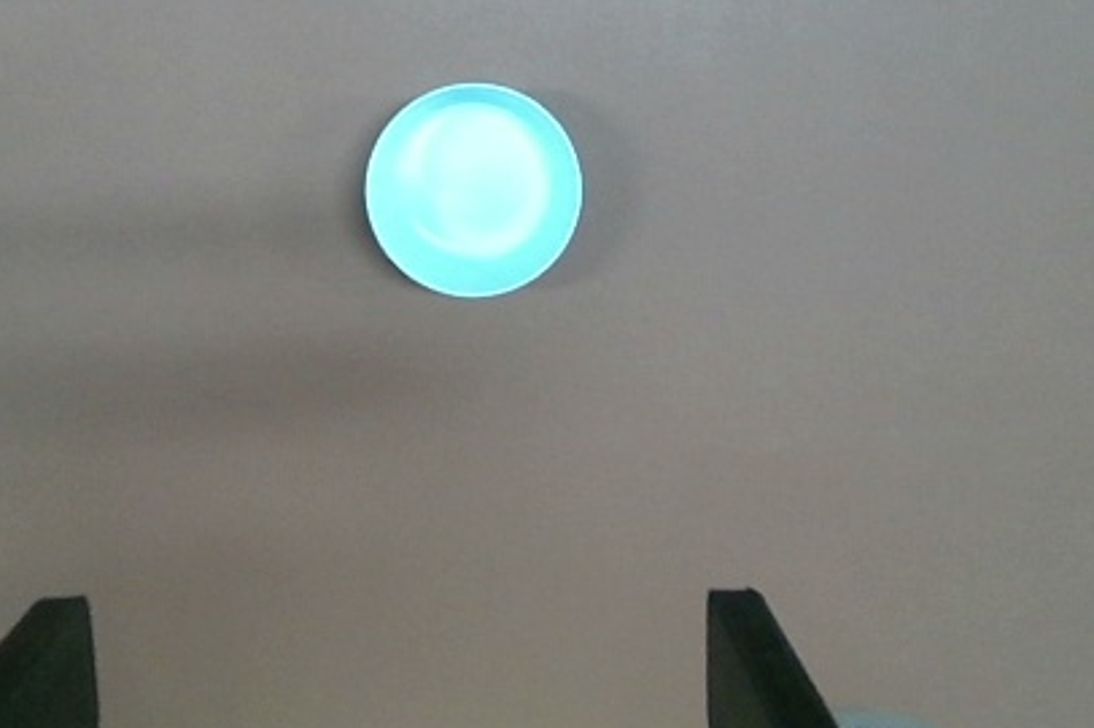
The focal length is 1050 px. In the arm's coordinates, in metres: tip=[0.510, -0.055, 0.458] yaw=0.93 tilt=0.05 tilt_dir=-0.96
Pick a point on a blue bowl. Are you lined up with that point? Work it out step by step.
Blue bowl: at (472, 165)
Going straight down, the gripper lands at: (455, 210)
Error right in the picture ~ 0.010 m
Error up in the picture ~ 0.026 m
Picture right, in the arm's axes = (cos(yaw), sin(yaw)) = (cos(0.93), sin(0.93)) = (0.598, 0.802)
Picture up, in the arm's axes = (-sin(yaw), cos(yaw)) = (-0.802, 0.598)
Move = error right * picture right + error up * picture up = 0.010 * (0.598, 0.802) + 0.026 * (-0.802, 0.598) = (-0.015, 0.024) m
Target = tip + move = (0.510, -0.055) + (-0.015, 0.024) = (0.495, -0.031) m
Length of the move = sqrt((-0.015)**2 + 0.024**2) = 0.028 m
Lined up (within 0.02 m)? 0.028 >= 0.02, so no
